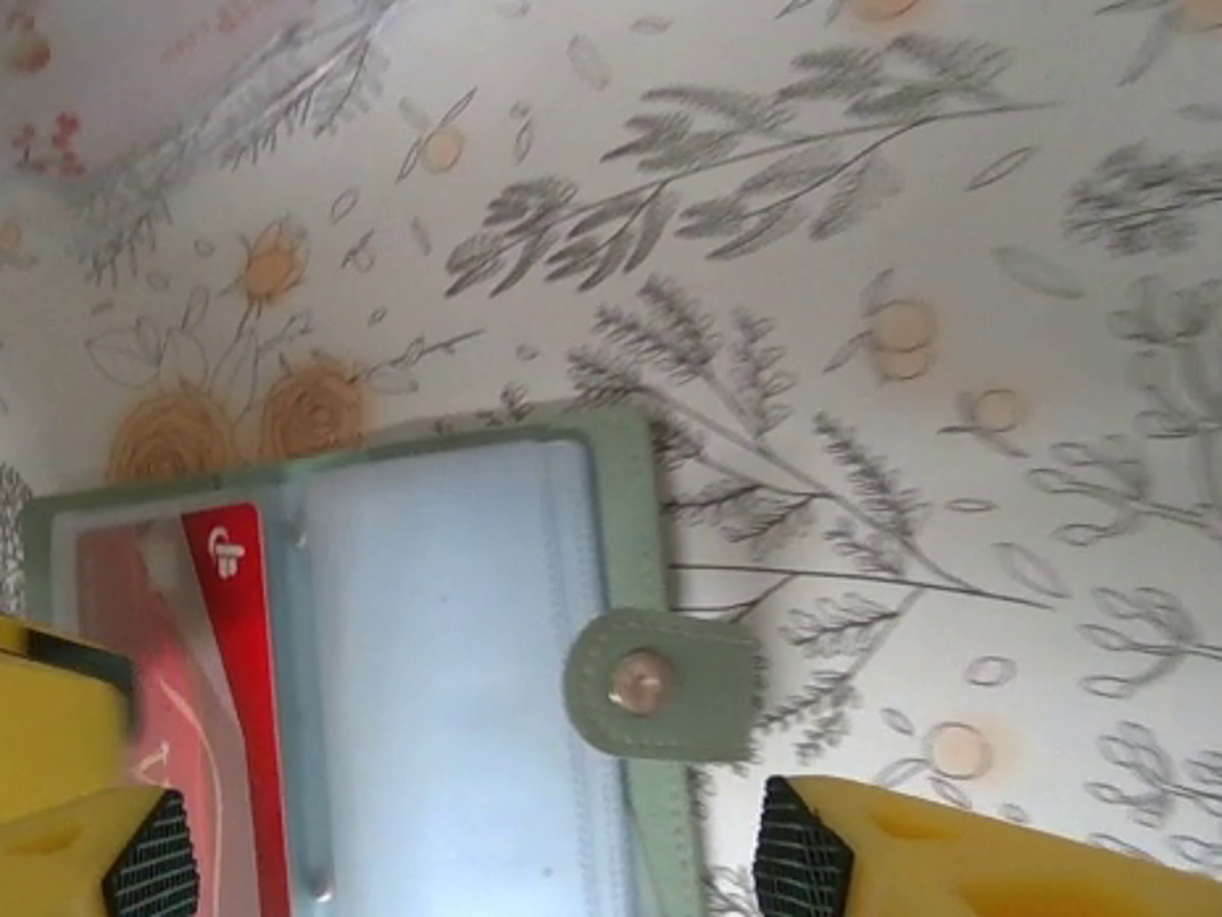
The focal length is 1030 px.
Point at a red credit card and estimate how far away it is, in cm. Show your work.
Location: (225, 536)
Opposite edges: (219, 507), (286, 840)
Apparent size = √((286 − 219)² + (840 − 507)²) = 340 px
Real size ≈ 6.9 cm
Depth = focal length × real size ÷ apparent size = 1030 × 6.9 ÷ 340 = 20.9 cm
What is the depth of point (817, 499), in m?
0.176
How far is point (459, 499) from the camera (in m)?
0.195
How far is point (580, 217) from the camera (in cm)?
20.1
